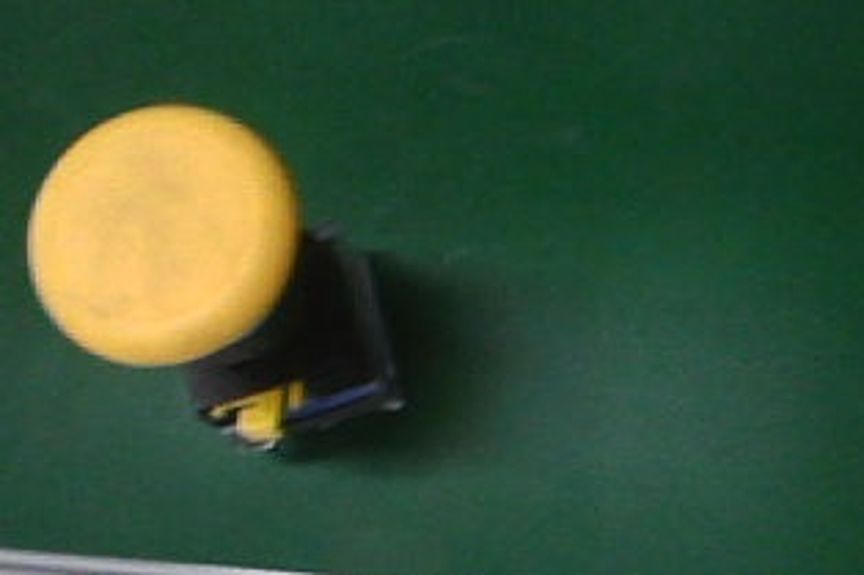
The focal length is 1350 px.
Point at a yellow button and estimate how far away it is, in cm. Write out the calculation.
Location: (163, 229)
Endpoints: (28, 235), (298, 235)
Span in the image = 298 − 28 = 270 px
Physical span ≈ 3.7 cm
Depth = focal length × physical span / span in the image = 1350 × 3.7 / 270 = 18.5 cm
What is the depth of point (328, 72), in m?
0.27
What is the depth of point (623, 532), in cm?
24.0
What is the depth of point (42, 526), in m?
0.26
